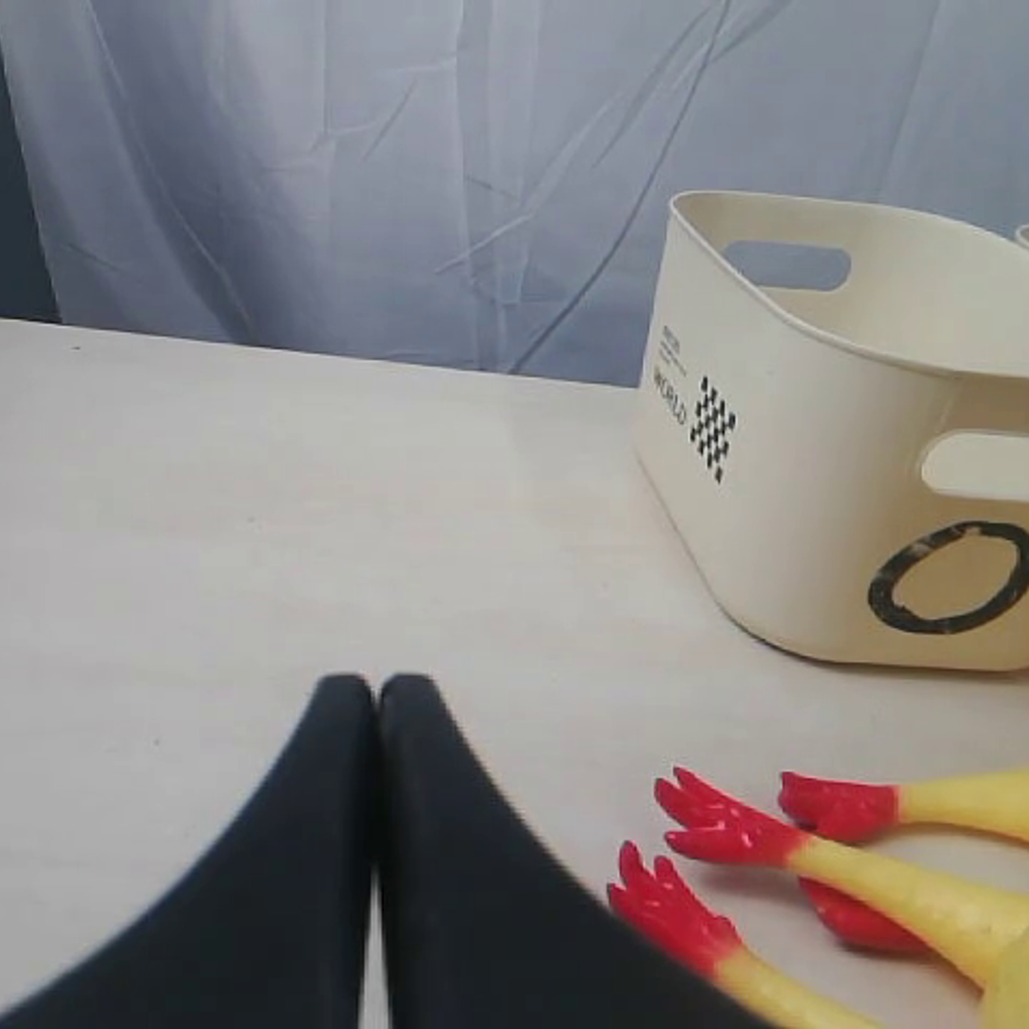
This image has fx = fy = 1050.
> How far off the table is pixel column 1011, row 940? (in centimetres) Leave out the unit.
4.4
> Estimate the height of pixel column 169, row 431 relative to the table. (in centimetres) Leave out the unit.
0.0
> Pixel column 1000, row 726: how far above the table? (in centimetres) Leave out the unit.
0.0
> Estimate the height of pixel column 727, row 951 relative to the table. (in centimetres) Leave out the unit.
2.0
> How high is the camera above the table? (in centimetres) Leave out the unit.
27.8
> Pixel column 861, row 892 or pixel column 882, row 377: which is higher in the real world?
pixel column 882, row 377
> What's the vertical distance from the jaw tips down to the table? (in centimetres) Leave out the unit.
19.3
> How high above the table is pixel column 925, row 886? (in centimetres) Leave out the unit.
3.6
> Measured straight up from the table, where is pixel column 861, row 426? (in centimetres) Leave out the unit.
11.7
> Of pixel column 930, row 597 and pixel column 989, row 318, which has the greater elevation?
pixel column 989, row 318
